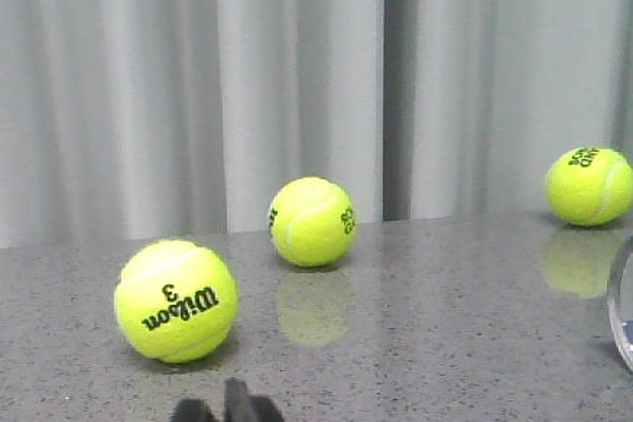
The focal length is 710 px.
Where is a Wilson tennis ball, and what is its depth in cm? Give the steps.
Position in the image: (311, 214)
Endpoints: (312, 178), (312, 266)
Span in pixels = 266 - 178 = 88 px
True span ≈ 6.7 cm
Depth = focal length · true span / span in pixels = 710 · 6.7 / 88 = 54.1 cm
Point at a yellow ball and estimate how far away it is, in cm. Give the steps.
Position in the image: (177, 296)
Endpoints: (114, 301), (237, 301)
Span in pixels = 237 - 114 = 123 px
True span ≈ 6.7 cm
Depth = focal length · true span / span in pixels = 710 · 6.7 / 123 = 38.7 cm
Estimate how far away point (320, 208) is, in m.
0.52
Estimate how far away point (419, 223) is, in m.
0.66
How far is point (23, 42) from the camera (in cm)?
63.4
